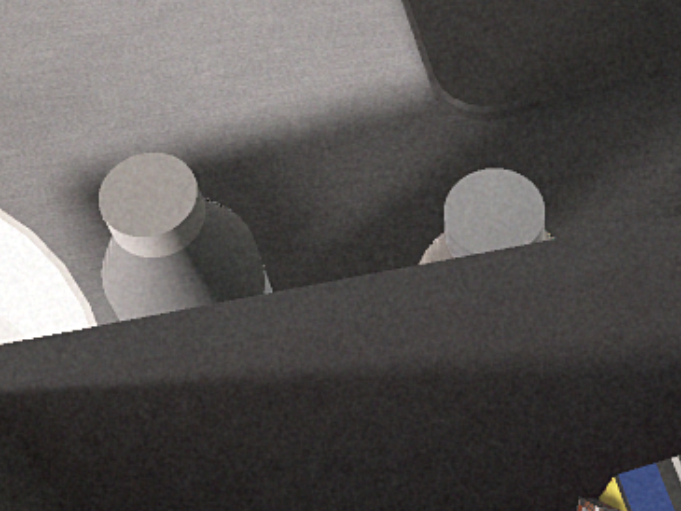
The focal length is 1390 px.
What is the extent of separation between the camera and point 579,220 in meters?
0.58

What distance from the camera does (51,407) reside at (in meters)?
0.34

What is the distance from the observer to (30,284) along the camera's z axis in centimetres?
56.5

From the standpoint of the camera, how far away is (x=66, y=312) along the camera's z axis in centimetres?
55.0

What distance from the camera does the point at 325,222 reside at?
0.60 meters

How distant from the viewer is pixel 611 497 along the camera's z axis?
0.35m
